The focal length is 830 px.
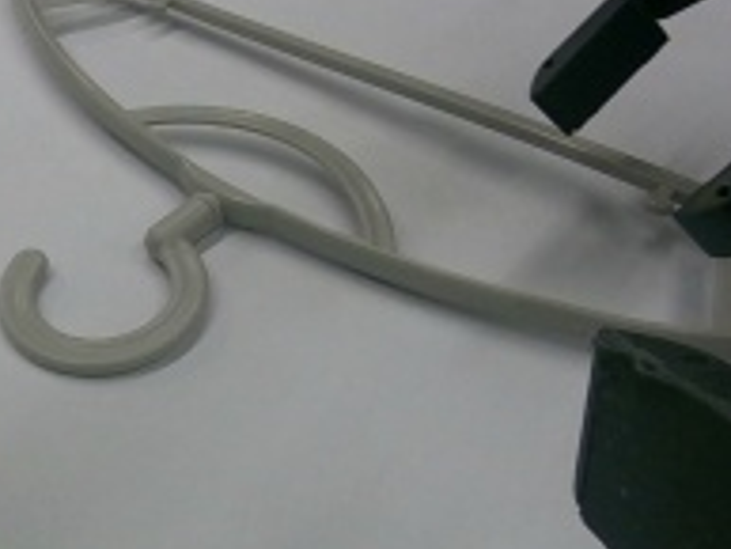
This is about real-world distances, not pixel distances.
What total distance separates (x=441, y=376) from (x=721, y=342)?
82 mm

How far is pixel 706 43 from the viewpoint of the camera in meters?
0.426

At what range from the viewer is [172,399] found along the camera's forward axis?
8.83 inches

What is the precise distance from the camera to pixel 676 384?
9.0 centimetres

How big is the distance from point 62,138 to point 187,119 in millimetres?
49

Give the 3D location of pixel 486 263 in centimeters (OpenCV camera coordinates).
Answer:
(3.9, -0.3, 28.9)

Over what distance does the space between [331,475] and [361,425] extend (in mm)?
19

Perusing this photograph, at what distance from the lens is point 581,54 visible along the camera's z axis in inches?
10.82

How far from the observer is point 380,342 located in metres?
0.254

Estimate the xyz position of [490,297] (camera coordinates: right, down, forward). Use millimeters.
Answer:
(37, 7, 266)

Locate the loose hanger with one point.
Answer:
[225,221]

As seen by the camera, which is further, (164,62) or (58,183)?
(164,62)

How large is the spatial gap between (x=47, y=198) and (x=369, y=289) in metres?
0.118

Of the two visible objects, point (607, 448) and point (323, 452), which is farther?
point (323, 452)

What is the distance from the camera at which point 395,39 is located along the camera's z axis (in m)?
0.398

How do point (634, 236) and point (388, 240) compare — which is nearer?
point (388, 240)

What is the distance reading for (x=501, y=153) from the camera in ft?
1.114

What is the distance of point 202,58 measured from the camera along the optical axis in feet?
1.201
